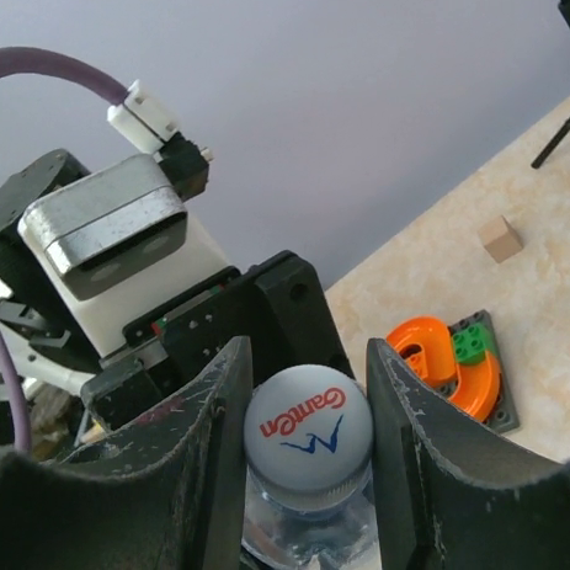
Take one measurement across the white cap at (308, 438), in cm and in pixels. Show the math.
Physical size ≈ 3.3 cm
Opposite edges: (308, 365), (308, 510)
Size in pixels = 510 − 365 = 145 px
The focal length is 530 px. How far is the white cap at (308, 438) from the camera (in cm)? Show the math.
Depth = focal length × physical size ÷ size in pixels = 530 × 3.3 ÷ 145 = 12.1 cm
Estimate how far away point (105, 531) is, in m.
0.049
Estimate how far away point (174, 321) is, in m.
0.190
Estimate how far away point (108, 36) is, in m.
0.595
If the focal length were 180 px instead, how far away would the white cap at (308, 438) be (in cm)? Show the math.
Depth = focal length × physical size ÷ size in pixels = 180 × 3.3 ÷ 145 = 4.1 cm
